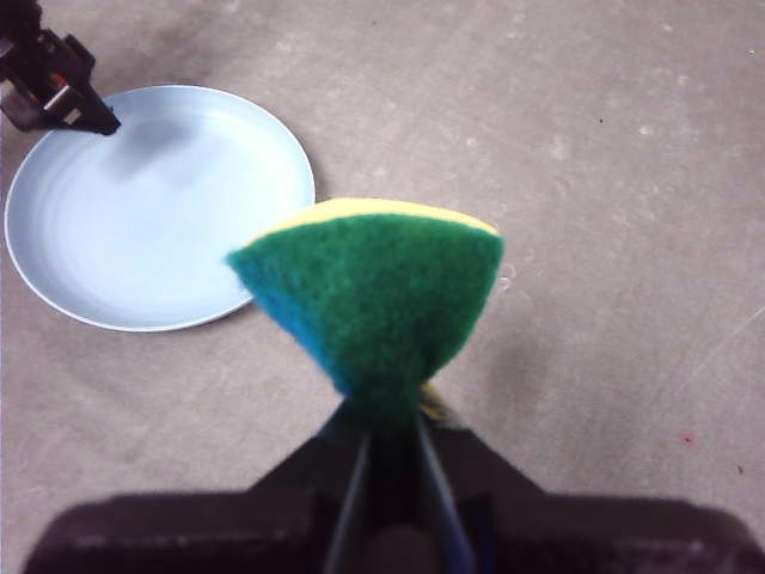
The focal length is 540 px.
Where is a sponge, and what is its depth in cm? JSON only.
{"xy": [378, 284], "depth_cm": 10.4}
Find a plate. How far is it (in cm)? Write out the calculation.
Location: (126, 220)
Edges: (79, 319), (225, 93)
Size in the image = √((225 - 79)² + (319 - 93)²) = 269 px
Physical size ≈ 19.5 cm
Distance from the camera = focal length · physical size / size in the image = 540 · 19.5 / 269 = 39.1 cm
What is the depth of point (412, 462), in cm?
10.3
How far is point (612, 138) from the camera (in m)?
0.47
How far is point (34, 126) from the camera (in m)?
0.32
